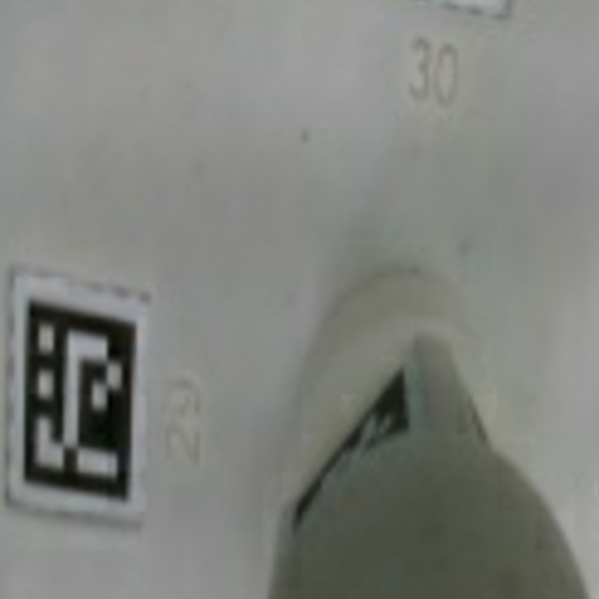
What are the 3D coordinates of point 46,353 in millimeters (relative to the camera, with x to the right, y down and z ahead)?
(-48, 6, 154)

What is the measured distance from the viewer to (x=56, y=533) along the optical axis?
0.158 m

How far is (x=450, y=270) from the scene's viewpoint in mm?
147

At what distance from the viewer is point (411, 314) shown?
0.143 m

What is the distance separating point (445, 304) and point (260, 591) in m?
0.050

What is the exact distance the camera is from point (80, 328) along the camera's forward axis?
15.3 centimetres

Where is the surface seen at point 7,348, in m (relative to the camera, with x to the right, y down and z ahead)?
(-0.055, 0.005, 0.154)

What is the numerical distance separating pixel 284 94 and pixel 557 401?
0.063 m

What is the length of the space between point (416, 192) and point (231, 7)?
3.9cm

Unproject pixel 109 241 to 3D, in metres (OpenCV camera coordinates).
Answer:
(-0.036, -0.006, 0.151)

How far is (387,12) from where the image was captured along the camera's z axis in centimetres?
14.3

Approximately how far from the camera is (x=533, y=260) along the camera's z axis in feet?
0.477

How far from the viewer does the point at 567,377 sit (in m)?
0.147

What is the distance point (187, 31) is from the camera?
146mm

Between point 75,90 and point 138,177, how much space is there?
0.046 feet

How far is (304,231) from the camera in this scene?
0.487 feet

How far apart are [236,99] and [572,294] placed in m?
0.068
